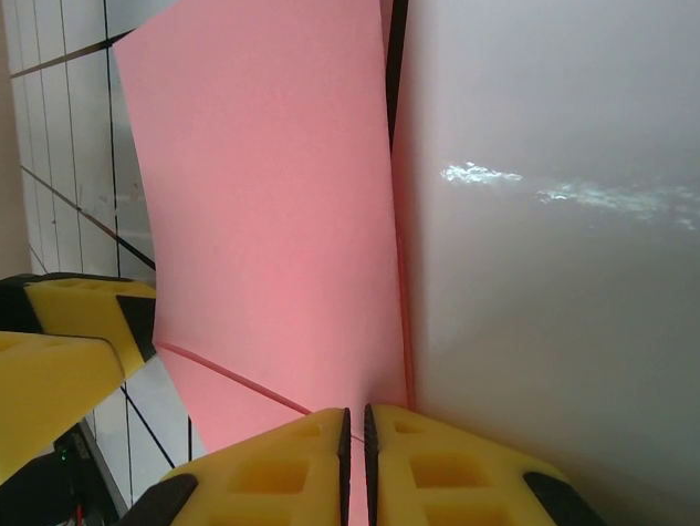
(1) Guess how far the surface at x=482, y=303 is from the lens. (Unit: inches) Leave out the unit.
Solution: 3
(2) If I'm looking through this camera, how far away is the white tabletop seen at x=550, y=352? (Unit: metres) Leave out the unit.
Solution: 0.07
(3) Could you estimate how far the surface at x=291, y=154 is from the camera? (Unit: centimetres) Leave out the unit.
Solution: 10
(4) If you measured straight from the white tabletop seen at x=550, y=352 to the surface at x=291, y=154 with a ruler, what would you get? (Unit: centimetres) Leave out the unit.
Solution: 7
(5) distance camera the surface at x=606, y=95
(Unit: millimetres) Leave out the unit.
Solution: 59
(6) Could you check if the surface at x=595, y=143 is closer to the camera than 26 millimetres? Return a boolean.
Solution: false
